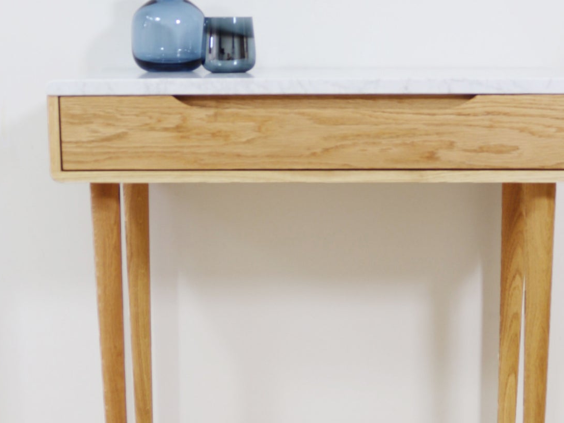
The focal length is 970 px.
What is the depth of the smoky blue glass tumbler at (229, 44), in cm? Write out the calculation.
Edge pixels: (228, 16), (228, 73)
True size ~ 7.8 cm
Size in pixels = 73 - 16 = 57 px
Distance from the camera = focal length * true size / size in pixels = 970 * 7.8 / 57 = 132.7 cm
